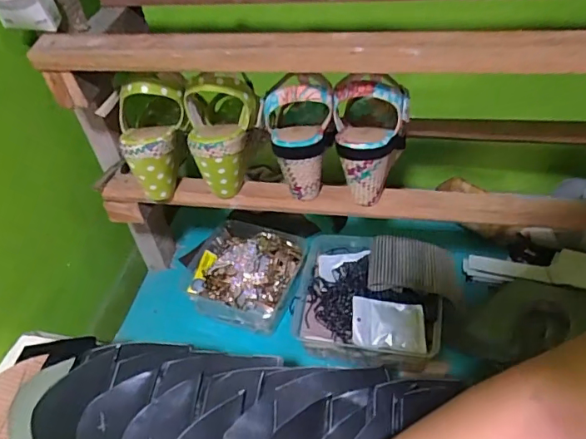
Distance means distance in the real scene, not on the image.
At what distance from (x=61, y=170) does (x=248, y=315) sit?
13.10 inches

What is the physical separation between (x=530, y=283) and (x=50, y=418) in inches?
25.53

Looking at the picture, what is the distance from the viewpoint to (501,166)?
883mm

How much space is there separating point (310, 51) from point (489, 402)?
323mm

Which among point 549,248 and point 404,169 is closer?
point 549,248

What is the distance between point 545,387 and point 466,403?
5.6cm

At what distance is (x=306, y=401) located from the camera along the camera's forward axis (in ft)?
1.665

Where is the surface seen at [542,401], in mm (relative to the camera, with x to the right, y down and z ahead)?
(154, 112, 306)

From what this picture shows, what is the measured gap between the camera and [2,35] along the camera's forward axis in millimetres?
563

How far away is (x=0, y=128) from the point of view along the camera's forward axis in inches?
24.36

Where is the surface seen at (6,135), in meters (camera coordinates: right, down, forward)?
(-0.368, -0.109, 0.624)

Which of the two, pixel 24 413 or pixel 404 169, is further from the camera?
pixel 404 169

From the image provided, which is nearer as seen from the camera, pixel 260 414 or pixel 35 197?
pixel 260 414

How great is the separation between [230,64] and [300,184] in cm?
15.6

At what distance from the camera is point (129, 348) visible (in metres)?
0.574

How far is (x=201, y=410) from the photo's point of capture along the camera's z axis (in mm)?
515

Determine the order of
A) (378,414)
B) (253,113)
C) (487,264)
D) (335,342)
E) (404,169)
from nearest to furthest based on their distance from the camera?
(378,414) → (253,113) → (335,342) → (487,264) → (404,169)

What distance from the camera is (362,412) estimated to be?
1.614ft

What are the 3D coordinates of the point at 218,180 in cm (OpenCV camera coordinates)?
(-8.8, -4.7, 57.3)

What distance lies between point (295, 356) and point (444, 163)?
446 mm

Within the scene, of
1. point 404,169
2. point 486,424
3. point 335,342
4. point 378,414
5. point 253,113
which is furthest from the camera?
point 404,169

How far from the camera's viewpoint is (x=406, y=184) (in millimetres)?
955

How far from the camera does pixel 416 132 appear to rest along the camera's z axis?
67.6 cm
